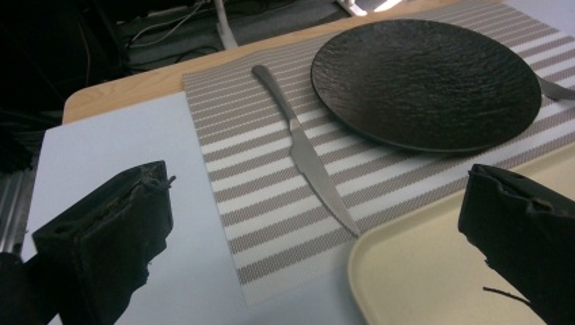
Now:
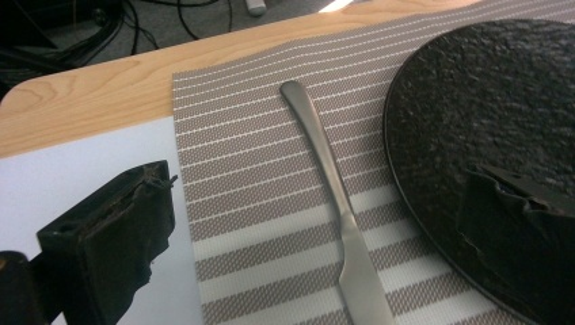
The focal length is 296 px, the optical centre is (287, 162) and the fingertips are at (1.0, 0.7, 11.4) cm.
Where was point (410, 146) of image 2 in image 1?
[329, 86]
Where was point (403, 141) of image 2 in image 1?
[324, 83]
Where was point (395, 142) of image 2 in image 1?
[319, 84]
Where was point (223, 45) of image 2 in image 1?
[214, 58]
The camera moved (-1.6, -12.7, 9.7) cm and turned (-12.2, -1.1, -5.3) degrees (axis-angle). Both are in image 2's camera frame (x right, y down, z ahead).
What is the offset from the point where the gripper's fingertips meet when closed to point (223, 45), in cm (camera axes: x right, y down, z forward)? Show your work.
In image 1: (214, 58)
Lens distortion: small
Corrected for the turn = (214, 58) rotated by (12.2, 1.1, 5.3) degrees = (226, -26)
Parallax in y = -26 − 45 = -71 px
Pixels from centre = -26 − 162 = -188 px
Depth = (focal length × move down − pixels from centre × move ahead) / parallax = (296 × (-12.7) − (-188) × 9.7) / (-71) = (-3759.2 − (-1823.6)) / (-71) = -1935.6 / (-71) = 27.3 cm
Right of the camera = (x − centre x) × depth / focal length = (223 − 287) × 27.3 / 296 = -5.9 cm
Down from the camera = (y − centre y) × depth / focal length = (45 − 162) × 27.3 / 296 = -10.8 cm
Offset = (right, down, depth) − fingertips = (-5.9, -10.8, 27.3) − (1.0, 0.7, 11.4) = (-6.9, -11.5, 15.9) cm
Between the fingers? no
